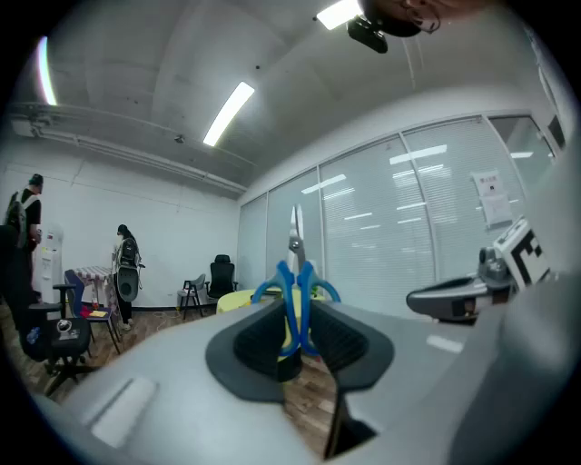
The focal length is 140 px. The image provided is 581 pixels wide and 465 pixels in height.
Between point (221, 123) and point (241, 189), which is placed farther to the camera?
point (241, 189)

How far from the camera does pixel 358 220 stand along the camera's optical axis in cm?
132.7

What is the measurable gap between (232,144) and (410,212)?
139.50 inches

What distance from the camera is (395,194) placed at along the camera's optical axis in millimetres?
1096

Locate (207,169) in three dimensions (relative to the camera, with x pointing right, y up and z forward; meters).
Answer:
(-1.977, 1.475, 2.725)

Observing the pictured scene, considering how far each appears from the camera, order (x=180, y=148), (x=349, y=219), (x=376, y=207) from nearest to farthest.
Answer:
1. (x=376, y=207)
2. (x=349, y=219)
3. (x=180, y=148)

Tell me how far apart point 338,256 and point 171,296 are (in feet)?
10.14

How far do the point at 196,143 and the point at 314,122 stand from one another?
233.8cm

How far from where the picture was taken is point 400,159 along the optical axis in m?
1.07

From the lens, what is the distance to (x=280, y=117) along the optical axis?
216.1 cm

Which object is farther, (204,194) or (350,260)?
(204,194)

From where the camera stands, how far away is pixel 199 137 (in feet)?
7.59

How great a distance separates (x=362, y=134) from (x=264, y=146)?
2.27 m

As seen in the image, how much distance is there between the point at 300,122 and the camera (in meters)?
2.22

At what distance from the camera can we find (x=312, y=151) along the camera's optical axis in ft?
6.20

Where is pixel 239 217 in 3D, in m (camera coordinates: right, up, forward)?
(-1.287, 0.366, 3.176)

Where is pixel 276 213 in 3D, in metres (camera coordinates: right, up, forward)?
(-0.263, 0.309, 2.229)

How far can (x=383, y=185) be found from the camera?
1183 millimetres

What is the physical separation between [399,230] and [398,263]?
29.8 centimetres

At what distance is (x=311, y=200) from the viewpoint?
1.78m

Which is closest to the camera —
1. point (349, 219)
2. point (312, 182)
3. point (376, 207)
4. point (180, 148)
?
point (376, 207)

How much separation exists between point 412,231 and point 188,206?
145.35 inches

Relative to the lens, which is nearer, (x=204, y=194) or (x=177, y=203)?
(x=177, y=203)
